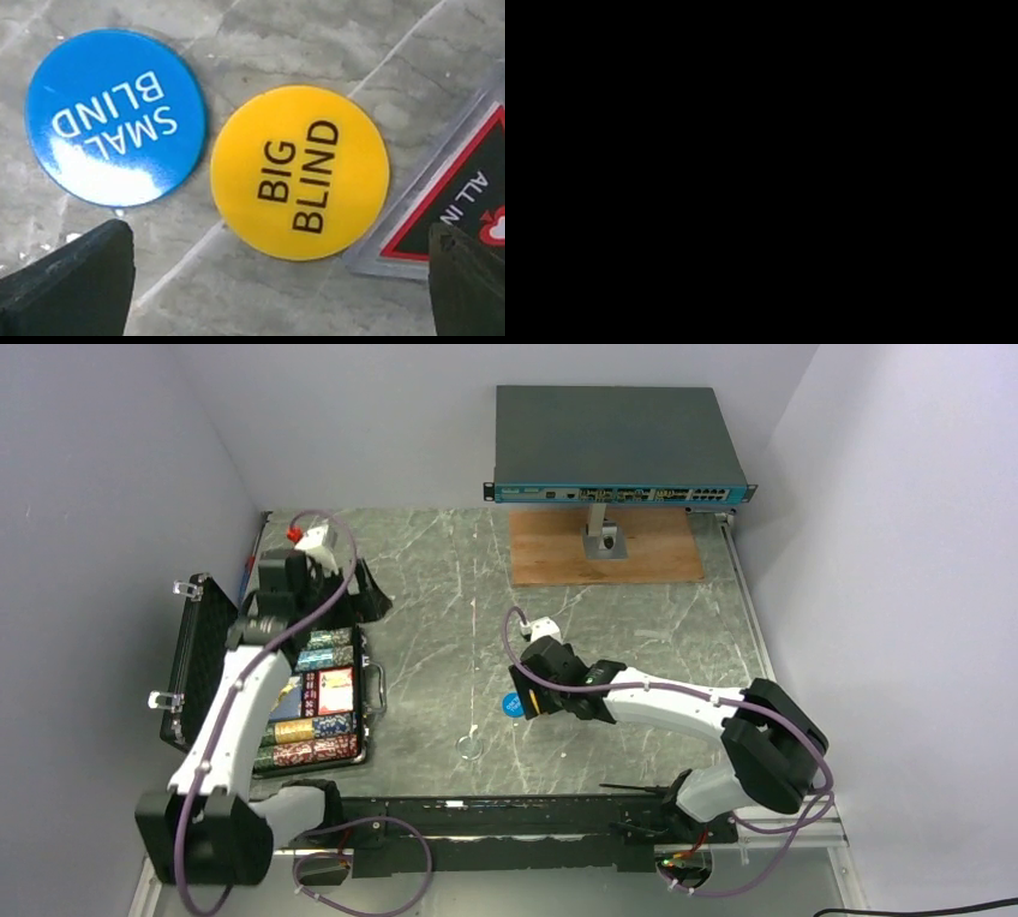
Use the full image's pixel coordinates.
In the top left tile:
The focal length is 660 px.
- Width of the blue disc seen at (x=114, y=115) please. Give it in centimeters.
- 5.1 cm.
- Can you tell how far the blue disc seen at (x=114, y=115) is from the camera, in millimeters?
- 179 mm.
